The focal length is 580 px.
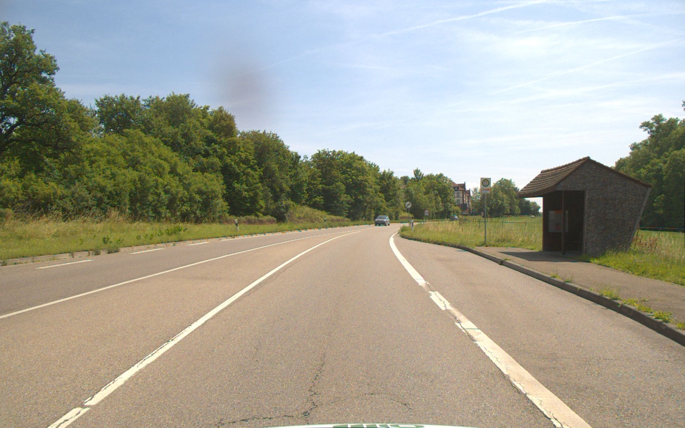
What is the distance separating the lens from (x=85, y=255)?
68.0ft

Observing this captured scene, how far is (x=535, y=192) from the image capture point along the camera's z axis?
20940 millimetres

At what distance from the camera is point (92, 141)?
40.7 meters

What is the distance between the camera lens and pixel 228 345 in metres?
6.82

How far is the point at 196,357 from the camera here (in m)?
6.24

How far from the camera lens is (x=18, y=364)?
19.1ft

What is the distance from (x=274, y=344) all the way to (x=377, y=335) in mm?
1394

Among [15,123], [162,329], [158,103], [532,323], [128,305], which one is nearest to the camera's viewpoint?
[162,329]

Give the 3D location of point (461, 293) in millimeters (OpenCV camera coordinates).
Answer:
(2263, 1583, 11534)

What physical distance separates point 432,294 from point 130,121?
155 ft

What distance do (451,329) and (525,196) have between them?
15646mm

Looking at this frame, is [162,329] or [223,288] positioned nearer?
[162,329]

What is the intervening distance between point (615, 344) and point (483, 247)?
18.5 m

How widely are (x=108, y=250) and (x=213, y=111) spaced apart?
47.1 meters

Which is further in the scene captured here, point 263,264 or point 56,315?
point 263,264

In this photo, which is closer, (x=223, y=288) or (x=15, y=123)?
(x=223, y=288)

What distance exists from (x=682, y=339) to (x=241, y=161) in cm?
5672

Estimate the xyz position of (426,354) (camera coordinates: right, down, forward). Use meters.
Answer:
(0.88, 1.53, 6.45)

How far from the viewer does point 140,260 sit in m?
19.4

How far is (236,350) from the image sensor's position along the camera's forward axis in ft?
21.9

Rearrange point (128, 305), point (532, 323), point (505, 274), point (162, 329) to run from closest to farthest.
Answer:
point (162, 329) < point (532, 323) < point (128, 305) < point (505, 274)

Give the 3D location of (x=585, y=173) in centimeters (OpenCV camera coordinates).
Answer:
(768, -113, 1861)

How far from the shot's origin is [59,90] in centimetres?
3879
